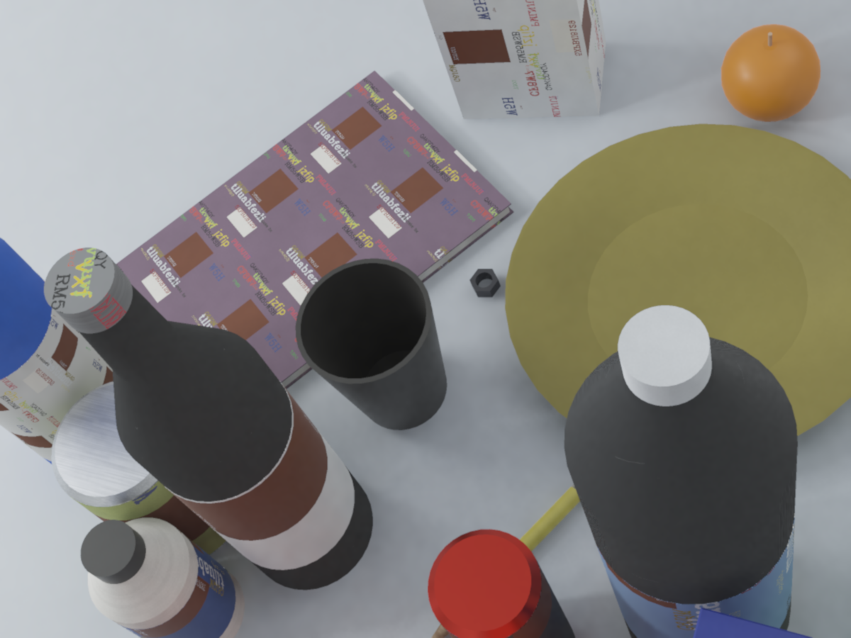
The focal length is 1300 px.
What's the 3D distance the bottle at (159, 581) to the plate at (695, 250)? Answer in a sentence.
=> The 3D distance between the bottle at (159, 581) and the plate at (695, 250) comes to 37 centimetres.
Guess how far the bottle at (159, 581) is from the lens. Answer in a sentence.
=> From where the picture was taken, the bottle at (159, 581) is about 67 centimetres away.
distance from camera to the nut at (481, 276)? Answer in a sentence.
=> The nut at (481, 276) appears at a camera distance of 82 centimetres.
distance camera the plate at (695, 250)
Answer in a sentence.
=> From the viewpoint of this photo, the plate at (695, 250) is 79 centimetres away.
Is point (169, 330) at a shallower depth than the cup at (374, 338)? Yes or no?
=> yes
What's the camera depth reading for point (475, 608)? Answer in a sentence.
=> Point (475, 608) sits 59 centimetres from the camera.
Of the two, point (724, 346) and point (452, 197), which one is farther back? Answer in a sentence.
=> Measured from the camera, the farther of point (724, 346) and point (452, 197) is point (452, 197).
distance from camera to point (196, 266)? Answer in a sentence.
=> In this image, the depth of point (196, 266) is roughly 87 centimetres.
